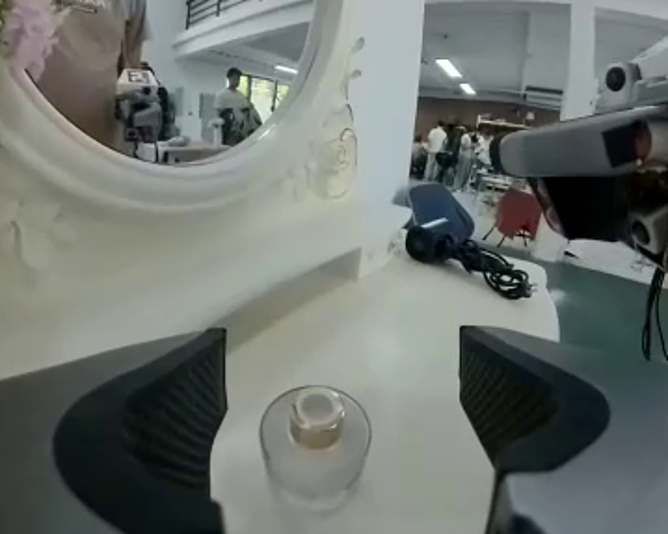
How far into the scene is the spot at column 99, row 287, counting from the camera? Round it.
23 cm
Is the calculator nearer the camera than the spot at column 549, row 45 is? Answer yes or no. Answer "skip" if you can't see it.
skip
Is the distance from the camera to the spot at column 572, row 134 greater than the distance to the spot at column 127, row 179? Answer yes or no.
no
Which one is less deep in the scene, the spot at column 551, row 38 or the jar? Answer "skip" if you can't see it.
the jar
